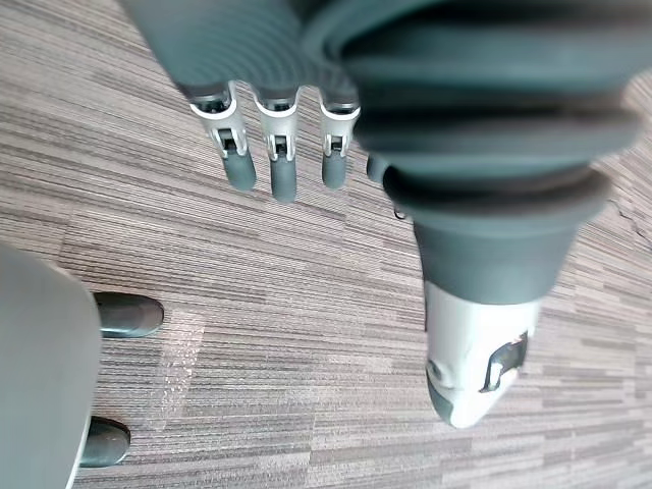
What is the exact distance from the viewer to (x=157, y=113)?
1.741ft

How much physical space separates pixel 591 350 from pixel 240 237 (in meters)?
1.263

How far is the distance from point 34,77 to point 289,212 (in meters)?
0.438

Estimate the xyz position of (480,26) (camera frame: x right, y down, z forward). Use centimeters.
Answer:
(1.9, -3.0, 4.1)

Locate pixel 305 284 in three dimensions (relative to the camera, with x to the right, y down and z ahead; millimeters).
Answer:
(-60, 64, 625)

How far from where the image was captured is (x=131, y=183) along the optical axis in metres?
0.506

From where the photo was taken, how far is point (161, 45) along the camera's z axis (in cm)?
7.1

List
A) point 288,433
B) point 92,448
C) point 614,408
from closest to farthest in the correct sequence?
1. point 92,448
2. point 288,433
3. point 614,408

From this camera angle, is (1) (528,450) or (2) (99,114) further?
(1) (528,450)

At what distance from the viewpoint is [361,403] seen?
662 mm

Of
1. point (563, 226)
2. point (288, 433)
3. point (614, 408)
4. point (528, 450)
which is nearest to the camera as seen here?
point (563, 226)

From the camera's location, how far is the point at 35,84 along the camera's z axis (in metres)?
0.459

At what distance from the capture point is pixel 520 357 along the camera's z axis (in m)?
0.072

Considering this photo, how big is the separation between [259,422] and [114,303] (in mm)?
320

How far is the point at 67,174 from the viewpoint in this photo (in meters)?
0.469

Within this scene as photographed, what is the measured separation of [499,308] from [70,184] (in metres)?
0.606

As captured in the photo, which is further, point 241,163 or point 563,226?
point 241,163

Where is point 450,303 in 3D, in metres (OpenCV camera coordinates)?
(0.026, 0.011, 0.070)

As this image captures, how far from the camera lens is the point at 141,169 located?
513 millimetres

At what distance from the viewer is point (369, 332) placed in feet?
2.243

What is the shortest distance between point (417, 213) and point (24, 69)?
0.676m

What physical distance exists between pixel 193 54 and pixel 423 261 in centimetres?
7.4

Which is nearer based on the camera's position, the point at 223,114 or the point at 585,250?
the point at 223,114
